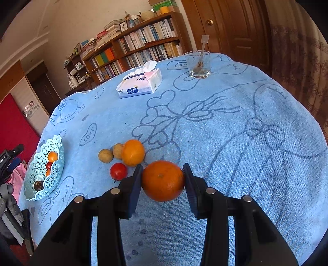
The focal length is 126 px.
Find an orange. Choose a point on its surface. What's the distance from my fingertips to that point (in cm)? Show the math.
Where the fingertips would meet: at (164, 169), depth ≈ 12.9 cm
Orange: at (162, 180), depth ≈ 9.7 cm
Ahead = object depth - fingertip depth = 9.7 - 12.9 = -3.2 cm
Right of the fingertips ≈ -0.1 cm
Down from the fingertips ≈ 0.0 cm
Straight-line distance = √(ahead² + right² + down²) = √((-3.2)² + (-0.1)² + 0.0²) = 3.2 cm
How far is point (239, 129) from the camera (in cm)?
17.6
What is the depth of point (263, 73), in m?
0.22
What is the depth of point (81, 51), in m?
1.67
